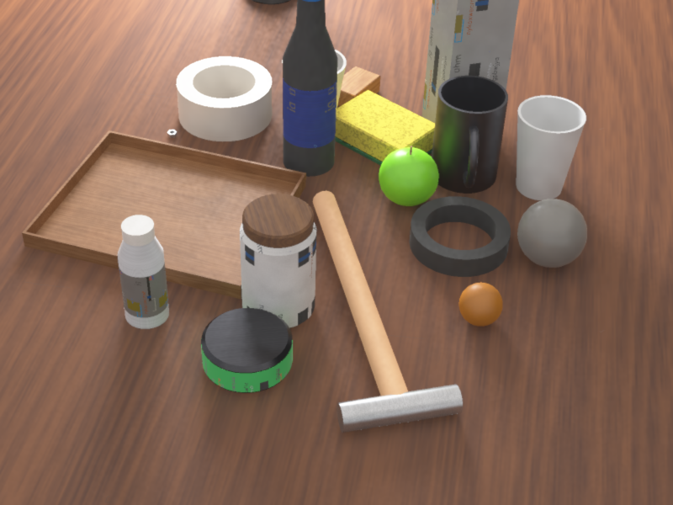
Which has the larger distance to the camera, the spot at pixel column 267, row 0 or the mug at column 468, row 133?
The spot at pixel column 267, row 0 is the farther one.
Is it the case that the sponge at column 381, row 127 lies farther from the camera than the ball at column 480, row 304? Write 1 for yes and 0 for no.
1
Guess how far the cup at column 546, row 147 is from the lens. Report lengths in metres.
1.22 meters.
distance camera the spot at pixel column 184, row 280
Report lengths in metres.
Roughly 1.15 meters from the viewpoint.
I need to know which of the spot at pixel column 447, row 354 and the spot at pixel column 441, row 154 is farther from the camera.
My answer is the spot at pixel column 441, row 154.
